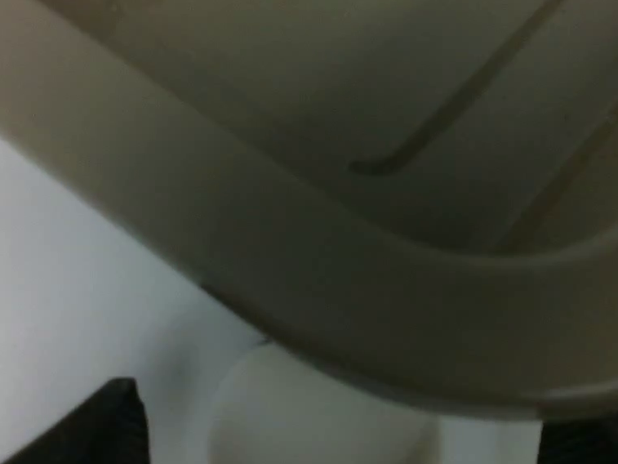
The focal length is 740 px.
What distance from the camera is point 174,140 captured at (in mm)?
83

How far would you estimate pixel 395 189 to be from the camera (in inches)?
6.86

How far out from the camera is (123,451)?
106 mm

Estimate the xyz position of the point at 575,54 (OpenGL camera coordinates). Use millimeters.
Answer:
(71, 47, -196)

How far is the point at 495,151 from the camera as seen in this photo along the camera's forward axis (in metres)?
0.180

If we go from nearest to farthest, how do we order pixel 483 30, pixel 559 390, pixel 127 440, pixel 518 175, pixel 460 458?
pixel 559 390 < pixel 127 440 < pixel 460 458 < pixel 518 175 < pixel 483 30

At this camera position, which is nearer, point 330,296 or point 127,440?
point 330,296

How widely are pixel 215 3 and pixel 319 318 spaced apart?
157mm

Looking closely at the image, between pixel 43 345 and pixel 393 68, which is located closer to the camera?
pixel 43 345

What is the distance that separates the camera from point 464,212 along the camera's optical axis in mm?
171

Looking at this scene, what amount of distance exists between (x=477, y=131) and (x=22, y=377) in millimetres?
119

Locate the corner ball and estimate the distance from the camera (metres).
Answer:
(316, 443), 0.138 metres

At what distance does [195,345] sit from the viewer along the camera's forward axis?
159 millimetres

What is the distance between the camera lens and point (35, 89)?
0.090 metres

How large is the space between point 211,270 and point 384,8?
147 millimetres

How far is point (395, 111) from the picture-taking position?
0.609ft

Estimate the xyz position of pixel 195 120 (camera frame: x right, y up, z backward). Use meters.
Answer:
(-0.013, 0.013, -0.083)

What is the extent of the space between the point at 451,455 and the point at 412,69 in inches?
3.89
